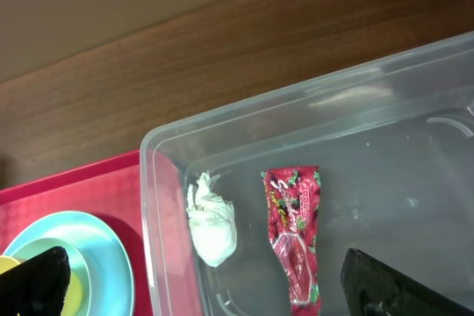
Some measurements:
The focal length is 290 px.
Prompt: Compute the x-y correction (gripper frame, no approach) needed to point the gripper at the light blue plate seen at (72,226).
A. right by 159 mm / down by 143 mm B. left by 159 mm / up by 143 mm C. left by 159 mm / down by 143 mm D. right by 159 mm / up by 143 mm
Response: C

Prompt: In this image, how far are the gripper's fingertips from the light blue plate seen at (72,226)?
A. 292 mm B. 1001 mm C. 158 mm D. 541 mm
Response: A

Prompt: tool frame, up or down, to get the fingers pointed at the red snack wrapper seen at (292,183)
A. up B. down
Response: B

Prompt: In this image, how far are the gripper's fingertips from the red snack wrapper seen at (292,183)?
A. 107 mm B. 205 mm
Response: B

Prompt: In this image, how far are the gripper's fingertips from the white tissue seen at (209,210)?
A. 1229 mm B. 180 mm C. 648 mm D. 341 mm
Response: B

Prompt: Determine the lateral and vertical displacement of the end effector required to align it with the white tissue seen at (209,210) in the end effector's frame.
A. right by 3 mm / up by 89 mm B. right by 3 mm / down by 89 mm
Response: B

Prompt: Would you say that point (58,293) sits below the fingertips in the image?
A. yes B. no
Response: A

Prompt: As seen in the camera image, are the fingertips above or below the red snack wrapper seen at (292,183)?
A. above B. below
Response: B

